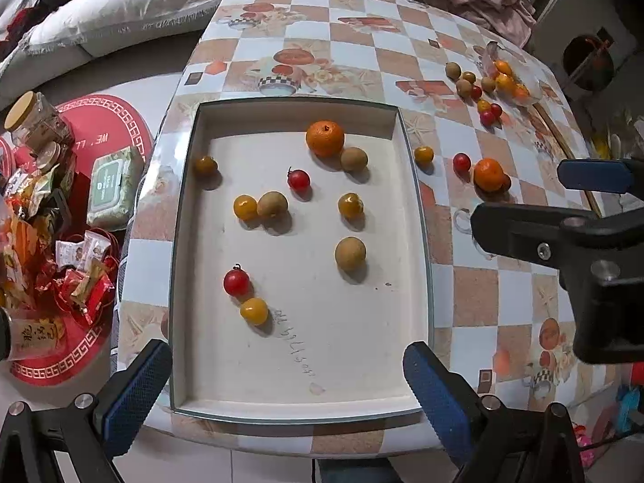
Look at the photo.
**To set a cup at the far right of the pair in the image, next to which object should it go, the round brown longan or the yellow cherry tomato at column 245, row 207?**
the round brown longan

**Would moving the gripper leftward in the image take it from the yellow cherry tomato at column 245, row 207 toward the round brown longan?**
no

